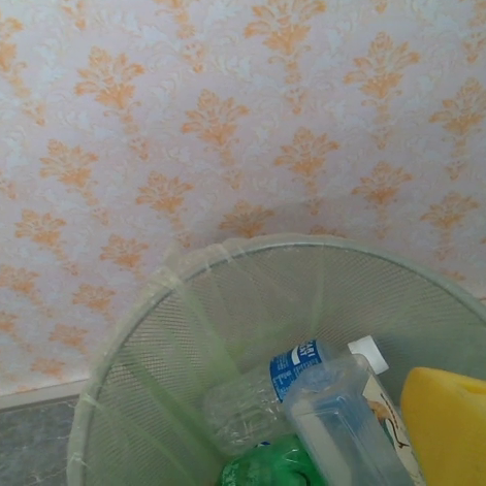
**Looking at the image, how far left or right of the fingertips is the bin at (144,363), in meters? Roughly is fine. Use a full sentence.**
The left/right gap between the gripper fingers and the bin at (144,363) measures 0.04 meters to the left.

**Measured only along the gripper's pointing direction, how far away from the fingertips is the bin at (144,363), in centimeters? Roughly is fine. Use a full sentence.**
For the fingertips to be even with the bin at (144,363), the arm must advance 17 centimeters.

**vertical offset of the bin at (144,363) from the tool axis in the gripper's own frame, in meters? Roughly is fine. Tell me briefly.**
Shift 0.15 meters down.

